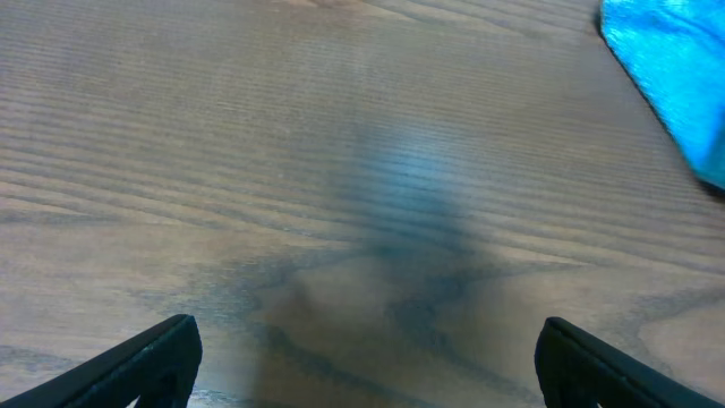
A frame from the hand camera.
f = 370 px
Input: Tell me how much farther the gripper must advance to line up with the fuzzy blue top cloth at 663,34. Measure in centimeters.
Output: 25.0 cm
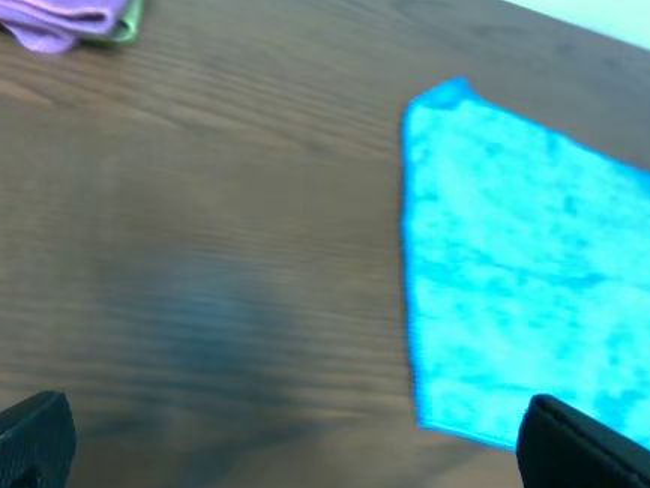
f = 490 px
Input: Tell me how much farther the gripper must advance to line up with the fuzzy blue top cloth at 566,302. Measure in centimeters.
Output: 21.7 cm
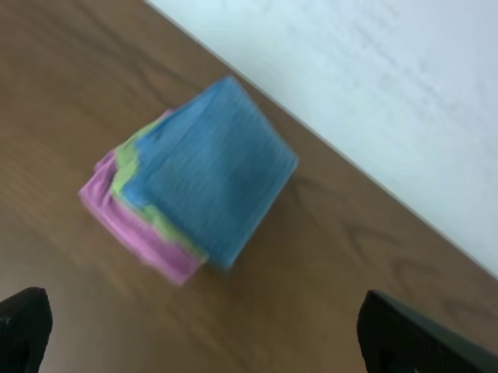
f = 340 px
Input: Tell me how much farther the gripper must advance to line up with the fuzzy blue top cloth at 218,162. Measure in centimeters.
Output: 22.1 cm
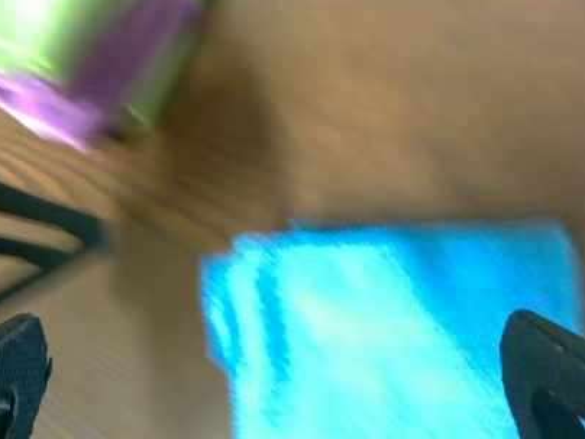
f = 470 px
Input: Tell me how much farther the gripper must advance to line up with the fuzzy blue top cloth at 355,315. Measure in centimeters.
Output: 9.4 cm
